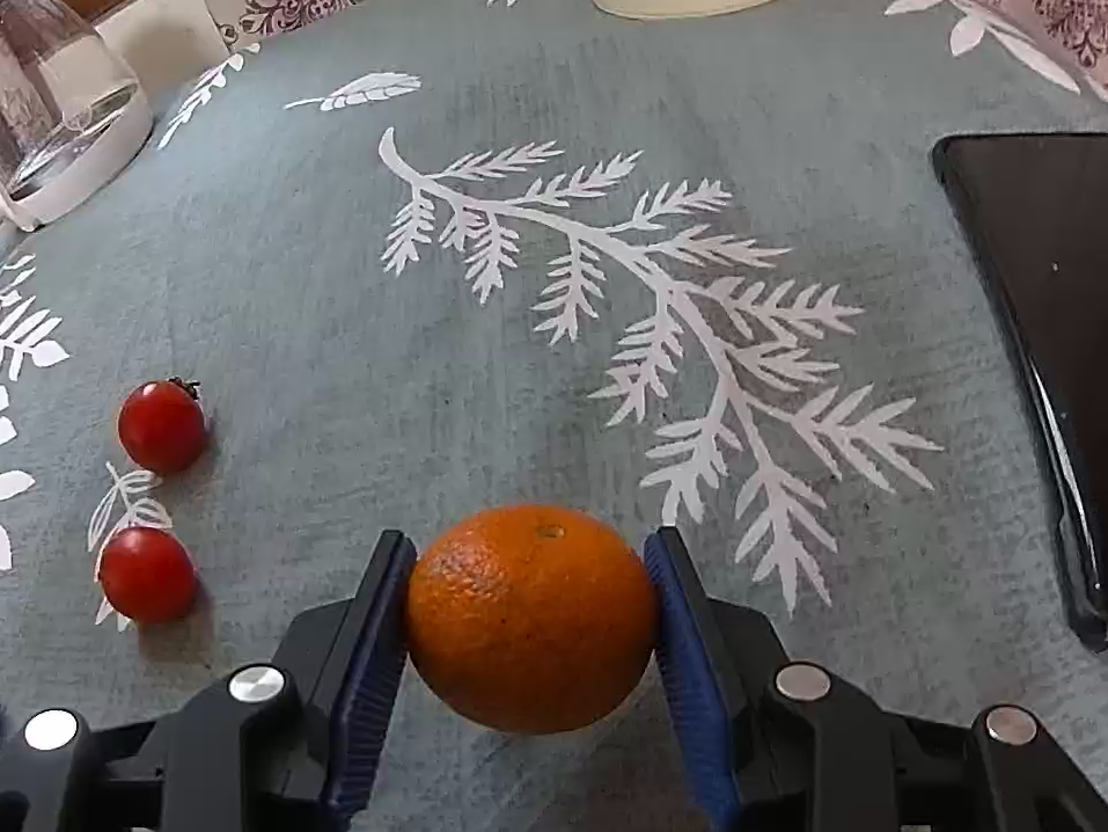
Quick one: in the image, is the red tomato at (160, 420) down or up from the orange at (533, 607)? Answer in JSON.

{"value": "up"}

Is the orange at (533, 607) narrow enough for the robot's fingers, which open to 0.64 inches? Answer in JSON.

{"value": false}

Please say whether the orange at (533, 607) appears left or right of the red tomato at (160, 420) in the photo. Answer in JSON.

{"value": "right"}

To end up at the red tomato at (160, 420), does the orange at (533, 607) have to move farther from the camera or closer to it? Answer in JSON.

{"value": "farther"}

